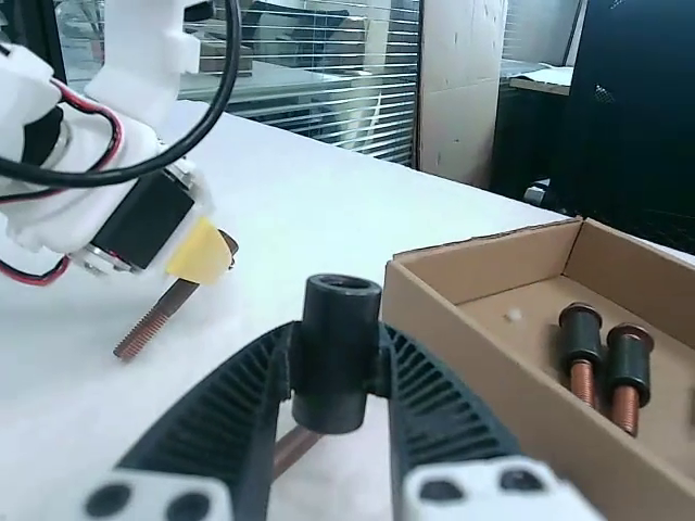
The Euclidean distance from the surface at column 312, row 361 to the surface at column 294, row 284 measures 195 millimeters.
The 3D distance between the surface at column 632, row 339 and the surface at column 23, row 258 comes to 366 millimeters.
As far as I can tell, the surface at column 312, row 361 is 125 millimeters from the camera.
Ranking the surface at column 632, row 339 and the surface at column 163, row 216 by depth, the farther comes out as the surface at column 632, row 339.
